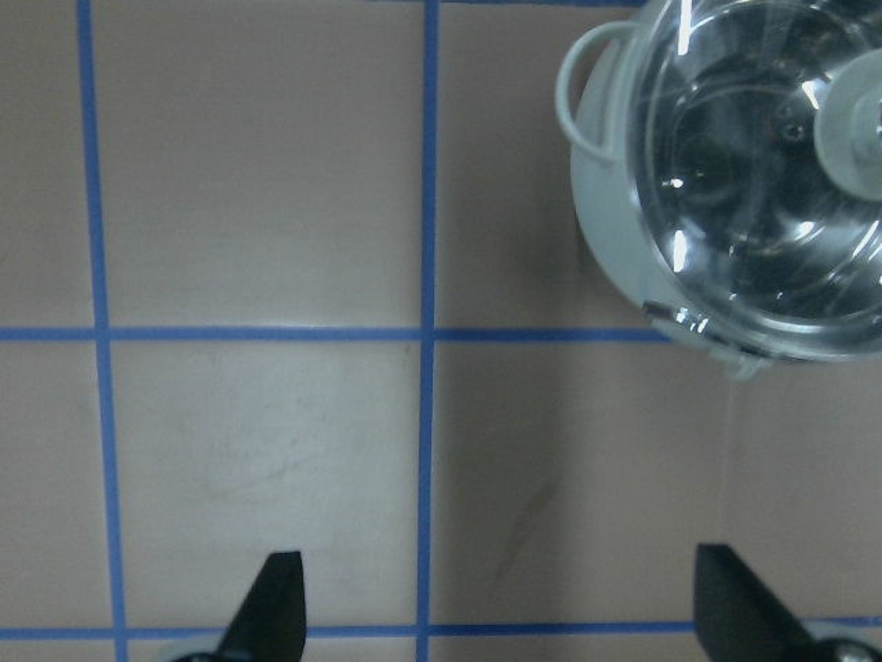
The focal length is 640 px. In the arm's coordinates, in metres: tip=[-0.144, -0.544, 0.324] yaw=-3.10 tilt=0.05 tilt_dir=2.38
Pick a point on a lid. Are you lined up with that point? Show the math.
Lid: pixel (751, 164)
Where the gripper would land: (446, 349)
Offset right in the picture ≈ 0.186 m
Offset up in the picture ≈ 0.124 m
Picture right, in the arm's axes = (cos(yaw), sin(yaw)) = (cos(-3.10), sin(-3.10)) = (-0.999, -0.042)
Picture up, in the arm's axes = (-sin(yaw), cos(yaw)) = (0.042, -0.999)
Move = offset right × picture right + offset up × picture up = 0.186 × (-0.999, -0.042) + 0.124 × (0.042, -0.999) = (-0.181, -0.132) m
Target = tip + move = (-0.144, -0.544) + (-0.181, -0.132) = (-0.325, -0.676) m
Length of the move = √((-0.181)² + (-0.132)²) = 0.224 m
Lined up (within 0.02 m)? 0.224 ≥ 0.02, so no
